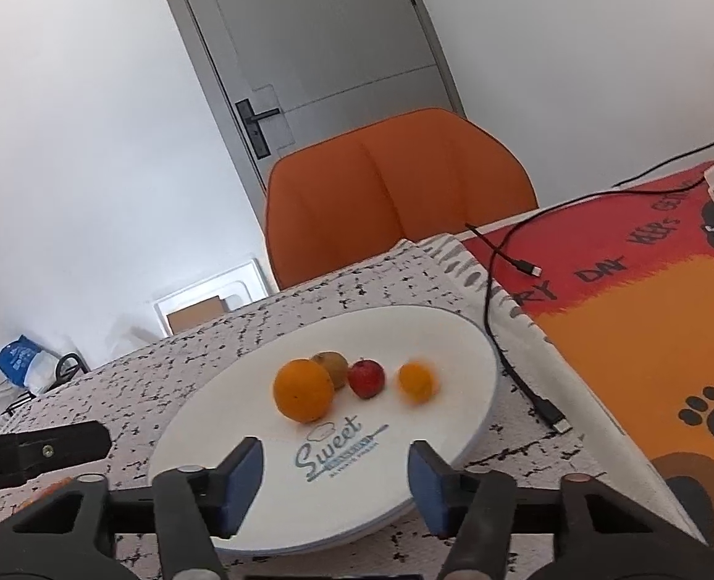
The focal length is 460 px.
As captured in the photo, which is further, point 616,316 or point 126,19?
point 126,19

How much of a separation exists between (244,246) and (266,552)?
1.673m

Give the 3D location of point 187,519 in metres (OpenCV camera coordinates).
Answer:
(-0.029, 0.039, 0.068)

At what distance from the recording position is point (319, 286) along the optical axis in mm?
532

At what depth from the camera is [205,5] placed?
1.438 m

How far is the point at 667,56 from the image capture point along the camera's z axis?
57.1 centimetres

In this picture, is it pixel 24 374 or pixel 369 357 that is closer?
pixel 369 357

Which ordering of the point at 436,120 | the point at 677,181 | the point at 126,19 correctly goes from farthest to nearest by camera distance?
the point at 126,19, the point at 436,120, the point at 677,181

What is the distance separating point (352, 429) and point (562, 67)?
1.014 metres

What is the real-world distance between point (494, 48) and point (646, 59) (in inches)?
25.77

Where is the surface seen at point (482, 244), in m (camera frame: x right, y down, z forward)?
(0.129, -0.048, 0.464)

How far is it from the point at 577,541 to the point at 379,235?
2.504ft

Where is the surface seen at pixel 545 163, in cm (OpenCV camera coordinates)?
(53.8, -37.2, 121.5)

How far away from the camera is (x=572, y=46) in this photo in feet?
2.739

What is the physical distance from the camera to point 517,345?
11.01 inches

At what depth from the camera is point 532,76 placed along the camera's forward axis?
3.505ft

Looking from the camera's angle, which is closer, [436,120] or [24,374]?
[436,120]

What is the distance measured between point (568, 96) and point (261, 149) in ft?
3.612

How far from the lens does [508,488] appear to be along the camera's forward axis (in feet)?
0.268

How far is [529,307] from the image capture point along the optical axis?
341 mm

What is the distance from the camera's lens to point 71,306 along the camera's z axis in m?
1.734

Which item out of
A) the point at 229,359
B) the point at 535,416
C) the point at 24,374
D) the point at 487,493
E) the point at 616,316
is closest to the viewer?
the point at 487,493

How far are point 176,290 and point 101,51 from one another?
1049 millimetres
